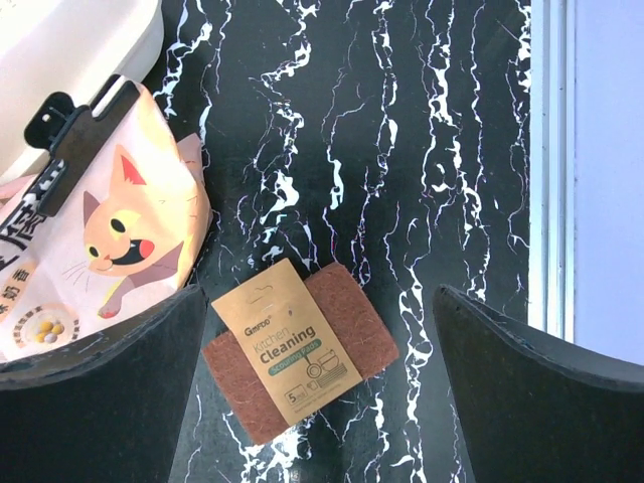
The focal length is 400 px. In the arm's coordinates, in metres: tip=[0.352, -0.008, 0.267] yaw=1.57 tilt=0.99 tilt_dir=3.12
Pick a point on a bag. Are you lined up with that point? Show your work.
Bag: at (104, 231)
Going straight down, the gripper lands at: (318, 295)
Gap right in the image ≈ -0.158 m
Gap up in the image ≈ 0.047 m
Image right, in the arm's axes = (cos(yaw), sin(yaw)) = (cos(1.57), sin(1.57)) = (0.001, 1.000)
Image up, in the arm's axes = (-sin(yaw), cos(yaw)) = (-1.000, 0.001)
Move = gap right · image right + gap up · image up = -0.158 · (0.001, 1.000) + 0.047 · (-1.000, 0.001) = (-0.047, -0.158) m
Target = tip + move = (0.352, -0.008) + (-0.047, -0.158) = (0.305, -0.166) m
Distance to move = √((-0.047)² + (-0.158)²) = 0.165 m
Lined up (within 0.02 m)? 0.165 ≥ 0.02, so no
